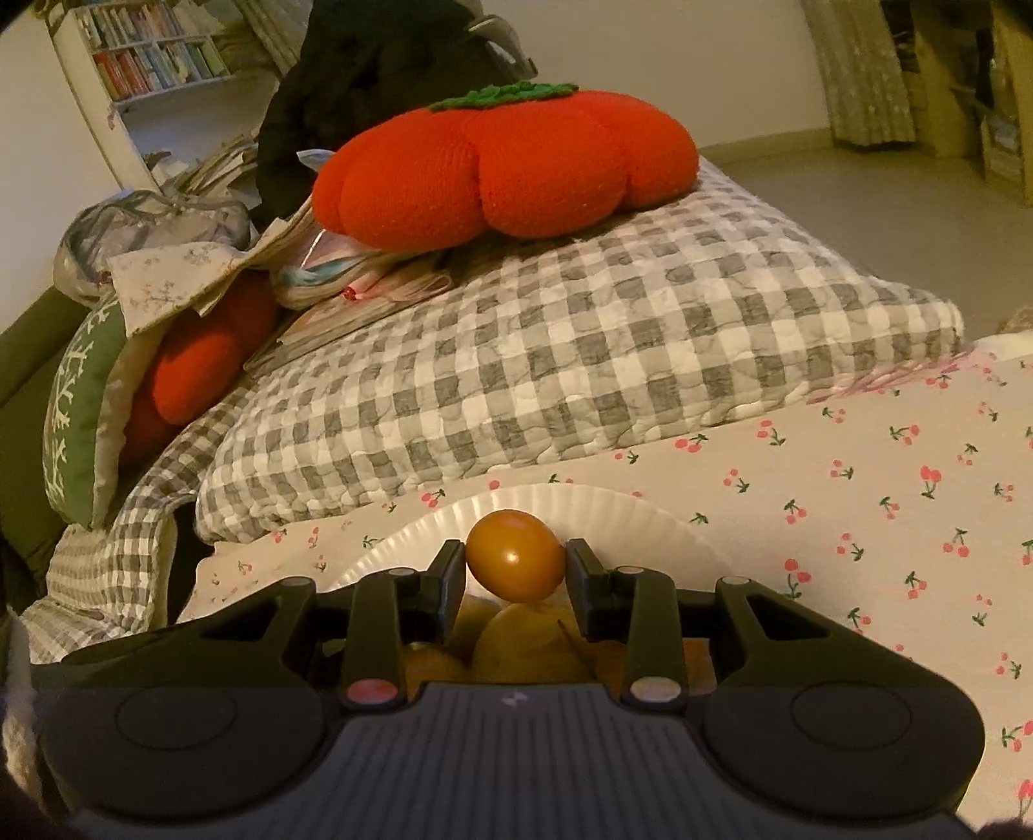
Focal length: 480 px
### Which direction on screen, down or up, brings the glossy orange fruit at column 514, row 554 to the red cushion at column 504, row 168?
up

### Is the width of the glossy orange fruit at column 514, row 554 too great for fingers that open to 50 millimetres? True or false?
false

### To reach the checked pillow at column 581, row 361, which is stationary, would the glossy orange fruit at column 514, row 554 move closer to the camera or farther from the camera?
farther

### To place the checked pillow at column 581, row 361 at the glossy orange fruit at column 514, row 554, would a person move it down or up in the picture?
down

